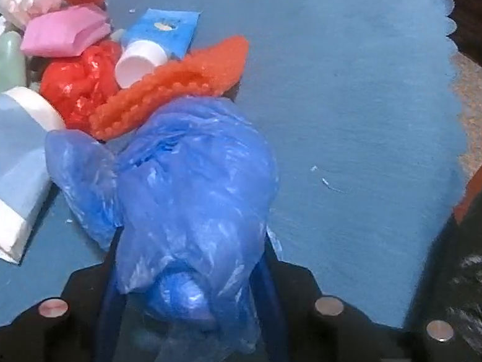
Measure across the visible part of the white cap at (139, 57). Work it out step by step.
Physical span ≈ 3.1 cm
Edges: (115, 74), (159, 45)
Span in the image = √((159 − 115)² + (74 − 45)²) = 53 px
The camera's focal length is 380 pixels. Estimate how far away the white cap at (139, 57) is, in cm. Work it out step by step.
Distance from the camera = focal length × physical span / span in the image = 380 × 3.1 / 53 = 22.2 cm
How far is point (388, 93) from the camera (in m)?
0.230
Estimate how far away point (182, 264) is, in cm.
9.4
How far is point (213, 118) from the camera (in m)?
0.128
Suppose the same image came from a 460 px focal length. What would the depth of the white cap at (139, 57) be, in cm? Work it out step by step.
Distance from the camera = focal length × physical span / span in the image = 460 × 3.1 / 53 = 26.9 cm
